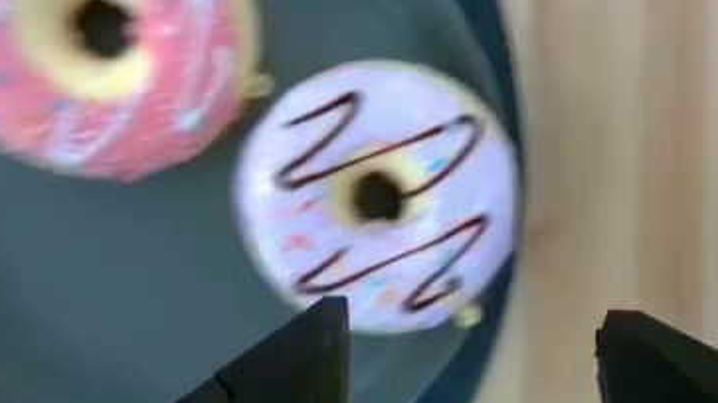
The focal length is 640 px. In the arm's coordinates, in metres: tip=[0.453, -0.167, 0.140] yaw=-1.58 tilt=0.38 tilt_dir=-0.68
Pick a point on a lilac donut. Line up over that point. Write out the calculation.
Lilac donut: pixel (374, 196)
Going straight down, the gripper lands at: (398, 272)
Error right in the image ≈ -0.005 m
Error up in the image ≈ 0.021 m
Image right, in the arm's axes = (cos(yaw), sin(yaw)) = (cos(-1.58), sin(-1.58)) = (-0.009, -1.000)
Image up, in the arm's axes = (-sin(yaw), cos(yaw)) = (1.000, -0.009)
Move = error right · image right + error up · image up = -0.005 · (-0.009, -1.000) + 0.021 · (1.000, -0.009) = (0.021, 0.005) m
Goal = tip + move = (0.453, -0.167) + (0.021, 0.005) = (0.474, -0.162) m
Distance to move = √(0.021² + 0.005²) = 0.022 m
Lined up to begin with (within 0.02 m)? 0.022 ≥ 0.02, so no
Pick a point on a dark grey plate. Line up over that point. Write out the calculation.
Dark grey plate: pixel (20, 311)
Going straight down, the gripper lands at: (398, 272)
Error right in the image ≈ -0.107 m
Error up in the image ≈ -0.012 m
Image right, in the arm's axes = (cos(yaw), sin(yaw)) = (cos(-1.58), sin(-1.58)) = (-0.009, -1.000)
Image up, in the arm's axes = (-sin(yaw), cos(yaw)) = (1.000, -0.009)
Move = error right · image right + error up · image up = -0.107 · (-0.009, -1.000) + (-0.012) · (1.000, -0.009) = (-0.011, 0.107) m
Goal = tip + move = (0.453, -0.167) + (-0.011, 0.107) = (0.442, -0.060) m
Distance to move = √((-0.011)² + 0.107²) = 0.108 m
Lined up to begin with (within 0.02 m)? 0.108 ≥ 0.02, so no
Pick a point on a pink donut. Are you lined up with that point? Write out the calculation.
Pink donut: pixel (82, 24)
Going straight down, the gripper lands at: (398, 272)
Error right in the image ≈ -0.083 m
Error up in the image ≈ 0.067 m
Image right, in the arm's axes = (cos(yaw), sin(yaw)) = (cos(-1.58), sin(-1.58)) = (-0.009, -1.000)
Image up, in the arm's axes = (-sin(yaw), cos(yaw)) = (1.000, -0.009)
Move = error right · image right + error up · image up = -0.083 · (-0.009, -1.000) + 0.067 · (1.000, -0.009) = (0.068, 0.082) m
Goal = tip + move = (0.453, -0.167) + (0.068, 0.082) = (0.521, -0.085) m
Distance to move = √(0.068² + 0.082²) = 0.107 m
Lined up (within 0.02 m)? 0.107 ≥ 0.02, so no
